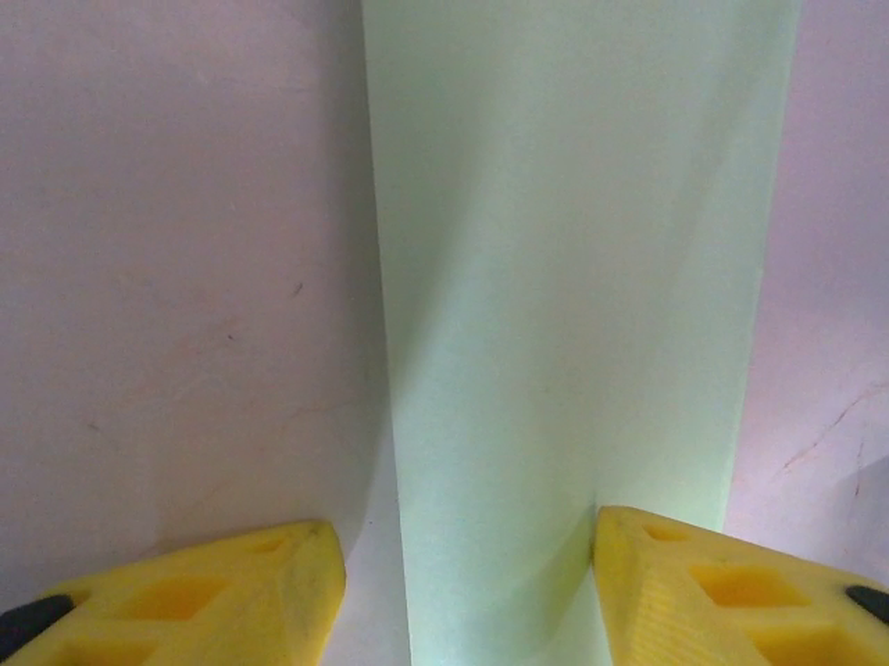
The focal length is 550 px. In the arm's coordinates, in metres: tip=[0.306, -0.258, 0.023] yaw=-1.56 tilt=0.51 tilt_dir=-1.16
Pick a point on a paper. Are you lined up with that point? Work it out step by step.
Paper: pixel (570, 278)
Going straight down, the gripper lands at: (446, 525)
Offset right in the image ~ 0.024 m
Offset up in the image ~ 0.043 m
Image right, in the arm's axes = (cos(yaw), sin(yaw)) = (cos(-1.56), sin(-1.56)) = (0.011, -1.000)
Image up, in the arm's axes = (-sin(yaw), cos(yaw)) = (1.000, 0.011)
Move = offset right * image right + offset up * image up = 0.024 * (0.011, -1.000) + 0.043 * (1.000, 0.011) = (0.043, -0.024) m
New position = tip + move = (0.306, -0.258) + (0.043, -0.024) = (0.349, -0.282) m
Length of the move = sqrt(0.043**2 + (-0.024)**2) = 0.049 m
Lined up (within 0.02 m)? 0.049 >= 0.02, so no
